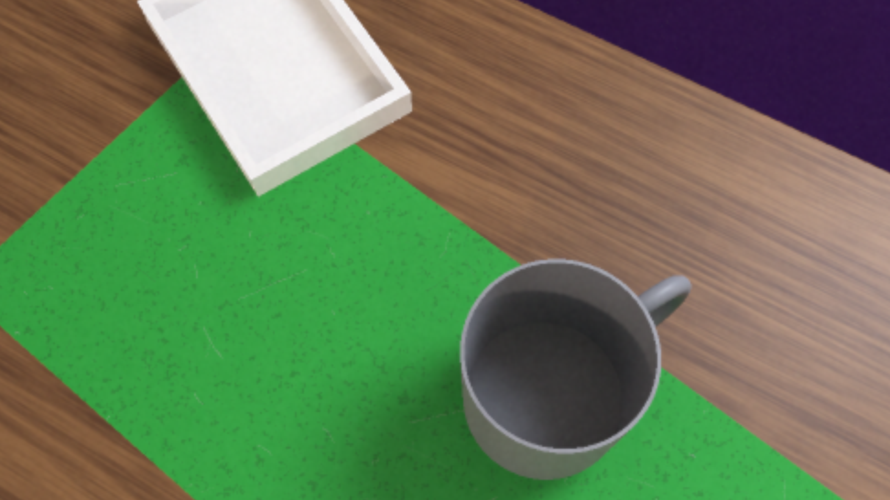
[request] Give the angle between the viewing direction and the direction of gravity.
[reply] 23°.
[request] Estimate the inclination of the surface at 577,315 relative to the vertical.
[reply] 2°.
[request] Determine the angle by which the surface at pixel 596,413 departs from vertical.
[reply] 90°.
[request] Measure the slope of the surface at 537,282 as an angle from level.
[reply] 88°.
